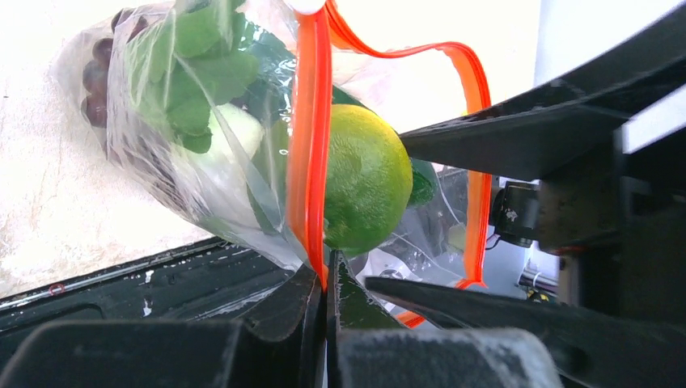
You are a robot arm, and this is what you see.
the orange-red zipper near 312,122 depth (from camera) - 105 millimetres
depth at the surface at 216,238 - 329 millimetres
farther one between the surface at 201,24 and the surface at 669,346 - The surface at 201,24
